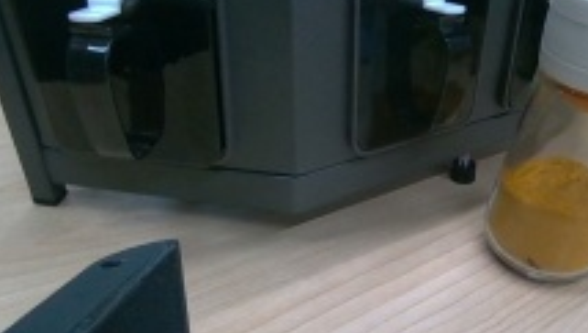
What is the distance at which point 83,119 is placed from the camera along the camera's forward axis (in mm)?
265

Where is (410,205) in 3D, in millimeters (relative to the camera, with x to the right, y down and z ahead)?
(70, 23, 351)

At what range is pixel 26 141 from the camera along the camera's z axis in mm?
320

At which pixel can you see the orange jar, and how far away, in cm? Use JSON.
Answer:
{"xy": [583, 130], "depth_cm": 24.1}

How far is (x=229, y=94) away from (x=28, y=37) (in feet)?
0.279

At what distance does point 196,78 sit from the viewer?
0.271 m

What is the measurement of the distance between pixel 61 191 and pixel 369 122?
0.169 metres

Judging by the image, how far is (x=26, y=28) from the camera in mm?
278

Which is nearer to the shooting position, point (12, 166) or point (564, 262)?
point (564, 262)

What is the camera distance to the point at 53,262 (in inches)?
11.81

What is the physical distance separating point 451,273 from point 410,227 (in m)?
0.045

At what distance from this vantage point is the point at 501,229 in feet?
0.935

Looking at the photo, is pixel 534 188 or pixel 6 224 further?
pixel 6 224

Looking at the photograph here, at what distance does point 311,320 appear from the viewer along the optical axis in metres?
0.265

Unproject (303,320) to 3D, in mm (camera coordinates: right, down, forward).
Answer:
(5, 69, 265)

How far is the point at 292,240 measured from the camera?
1.044 feet

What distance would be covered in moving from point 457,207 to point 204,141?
15.5 centimetres
